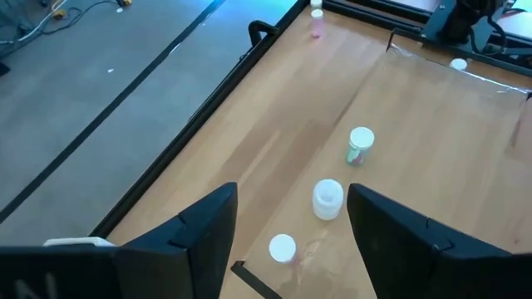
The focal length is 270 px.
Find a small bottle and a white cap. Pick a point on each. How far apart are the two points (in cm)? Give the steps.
Small bottle: pixel (317, 15), depth ≈ 62.5 cm
White cap: pixel (281, 243), depth ≈ 26.3 cm
Offset across the image ≈ 42.2 cm
Depth offset = 62.5 - 26.3 = 36.2 cm
Distance = sqrt(offset across the image^2 + depth offset^2) = sqrt(42.2^2 + 36.2^2) = 55.6 cm
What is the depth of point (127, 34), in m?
2.15
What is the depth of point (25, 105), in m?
1.94
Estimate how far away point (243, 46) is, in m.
1.92
